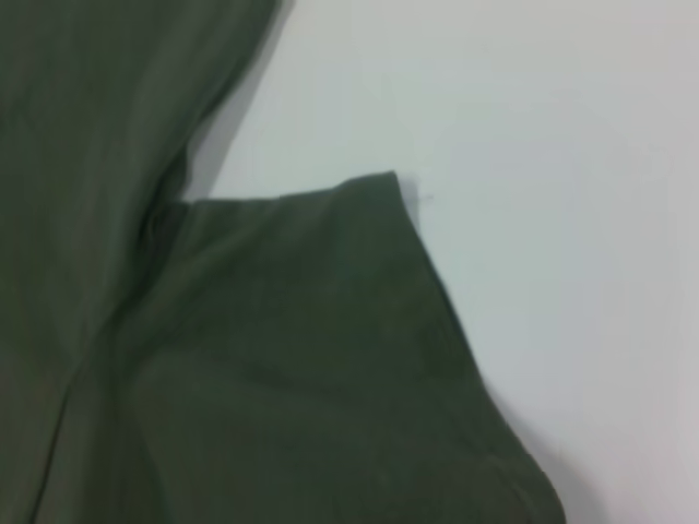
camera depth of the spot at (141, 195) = 10.7 inches
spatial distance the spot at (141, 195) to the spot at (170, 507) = 4.8 inches
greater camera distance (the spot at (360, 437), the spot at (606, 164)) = the spot at (606, 164)
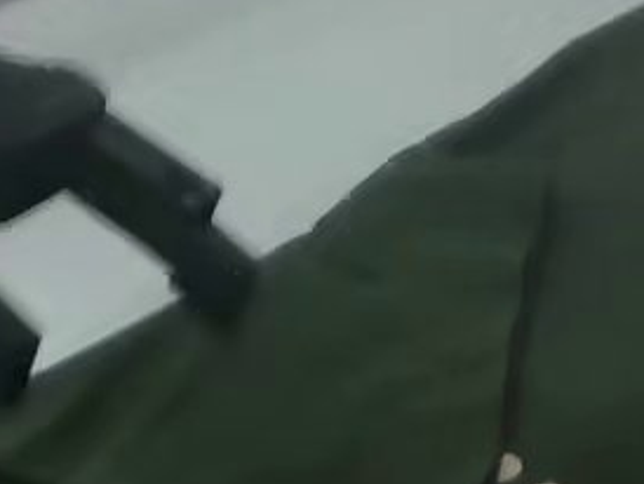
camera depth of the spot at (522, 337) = 20.4 inches
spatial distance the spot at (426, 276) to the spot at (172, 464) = 5.0 inches
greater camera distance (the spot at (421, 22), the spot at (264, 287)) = the spot at (421, 22)
